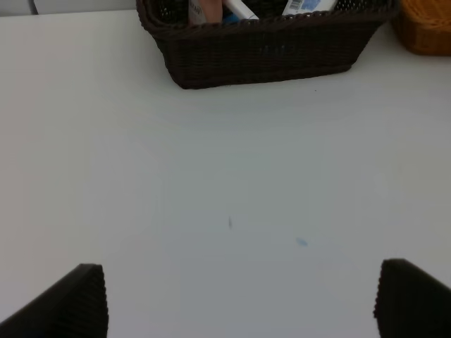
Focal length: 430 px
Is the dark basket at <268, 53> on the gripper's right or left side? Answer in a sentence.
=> Relative to my fingers, the dark basket at <268, 53> is on my right.
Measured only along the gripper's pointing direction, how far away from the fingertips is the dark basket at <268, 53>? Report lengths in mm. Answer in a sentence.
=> The approach-axis offset between the TCP and the dark basket at <268, 53> is 379mm.
